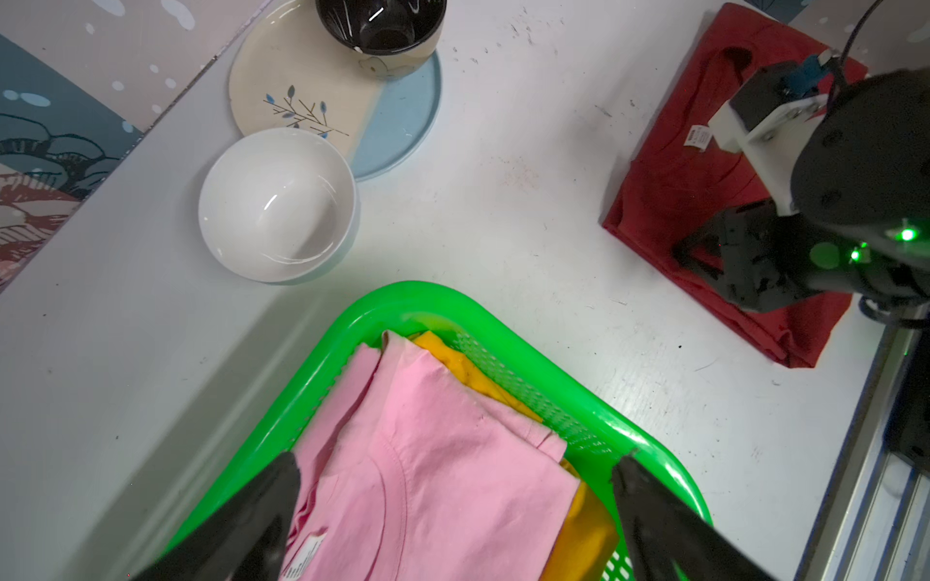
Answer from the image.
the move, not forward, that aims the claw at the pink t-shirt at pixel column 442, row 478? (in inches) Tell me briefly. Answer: Jog 0.5 inches left and 5.2 inches down.
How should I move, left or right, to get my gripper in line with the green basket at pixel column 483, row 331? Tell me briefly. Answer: Right, as far as I can tell.
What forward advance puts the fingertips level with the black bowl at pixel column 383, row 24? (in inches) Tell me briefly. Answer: 12.4 inches or so.
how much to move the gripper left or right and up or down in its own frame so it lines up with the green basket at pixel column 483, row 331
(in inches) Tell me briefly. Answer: You'd move 0.6 inches right and 1.2 inches down.
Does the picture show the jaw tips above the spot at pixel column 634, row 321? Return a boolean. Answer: False.
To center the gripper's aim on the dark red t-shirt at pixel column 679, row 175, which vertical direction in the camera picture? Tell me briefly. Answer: Up, in its own frame.
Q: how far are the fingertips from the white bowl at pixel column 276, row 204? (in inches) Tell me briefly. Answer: 10.8 inches away.
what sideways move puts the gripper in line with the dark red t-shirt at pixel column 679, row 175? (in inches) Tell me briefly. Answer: Just about 8.6 inches right.
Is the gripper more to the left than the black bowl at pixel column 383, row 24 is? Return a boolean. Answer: false
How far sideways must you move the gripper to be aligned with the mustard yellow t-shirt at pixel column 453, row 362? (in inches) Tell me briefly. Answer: I'd say 0.2 inches left.
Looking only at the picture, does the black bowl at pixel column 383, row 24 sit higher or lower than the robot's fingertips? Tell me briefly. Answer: The black bowl at pixel column 383, row 24 is higher in the picture.
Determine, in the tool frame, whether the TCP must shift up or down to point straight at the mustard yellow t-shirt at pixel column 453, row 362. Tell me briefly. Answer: It's down.
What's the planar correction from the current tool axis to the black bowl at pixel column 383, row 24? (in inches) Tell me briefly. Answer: The gripper should go 2.8 inches left and 6.1 inches up.
